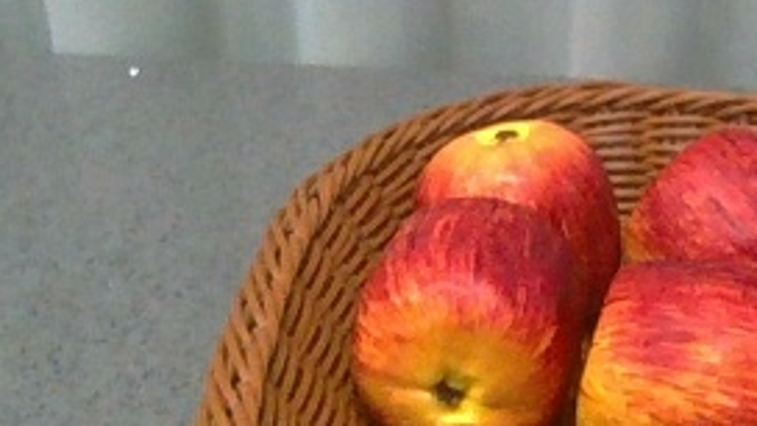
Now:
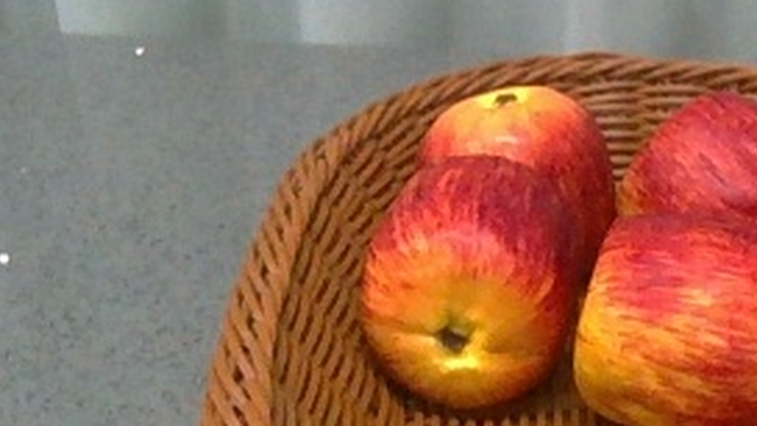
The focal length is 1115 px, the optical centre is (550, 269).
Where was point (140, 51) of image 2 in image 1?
[134, 72]
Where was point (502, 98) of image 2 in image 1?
[502, 134]
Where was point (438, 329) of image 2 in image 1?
[433, 384]
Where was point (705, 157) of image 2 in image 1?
[714, 198]
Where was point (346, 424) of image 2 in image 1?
out of view
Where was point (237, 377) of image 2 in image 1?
out of view
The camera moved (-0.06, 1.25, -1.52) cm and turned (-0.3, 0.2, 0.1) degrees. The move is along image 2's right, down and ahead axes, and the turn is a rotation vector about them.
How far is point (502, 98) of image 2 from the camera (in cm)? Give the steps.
Match in image 1: (502, 134)
Lens distortion: small
Corrected for the turn = (502, 134) rotated by (0.3, -0.2, -0.1) degrees = (498, 128)
Parallax in y = 128 - 98 = 30 px
Pixels from centre = 128 - 269 = -141 px
Depth = (focal length * move down - pixels from centre * move ahead) / parallax = (1115 * 1.25 - (-141) * (-1.52)) / 30 = (1393.75 - 214.32) / 30 = 1179.43 / 30 = 39.3 cm
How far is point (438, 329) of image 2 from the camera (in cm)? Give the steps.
Match in image 1: (433, 384)
Lens distortion: small
Corrected for the turn = (433, 384) rotated by (0.3, -0.2, -0.1) degrees = (429, 378)
Parallax in y = 378 - 329 = 49 px
Pixels from centre = 378 - 269 = 109 px
Depth = (focal length * move down - pixels from centre * move ahead) / parallax = (1115 * 1.25 - 109 * (-1.52)) / 49 = (1393.75 - (-165.68)) / 49 = 1559.43 / 49 = 31.8 cm
